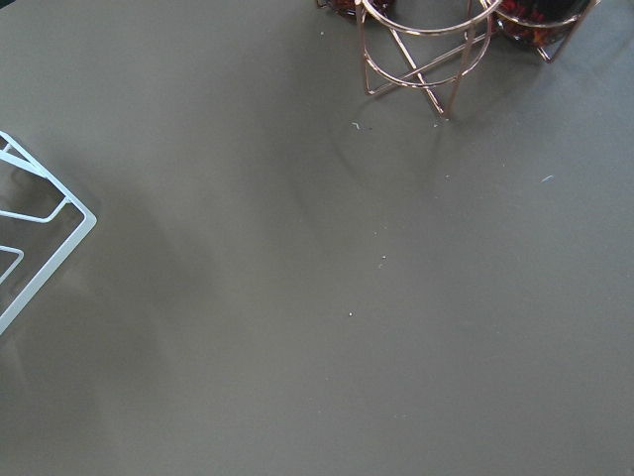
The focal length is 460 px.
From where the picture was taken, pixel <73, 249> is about 0.380 m away.
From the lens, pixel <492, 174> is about 0.345 m away.
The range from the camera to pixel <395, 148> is 0.358 m.
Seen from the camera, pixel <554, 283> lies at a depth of 0.326 m.
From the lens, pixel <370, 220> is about 0.351 m away.
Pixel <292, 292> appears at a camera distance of 0.350 m.
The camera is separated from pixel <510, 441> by 0.314 m.
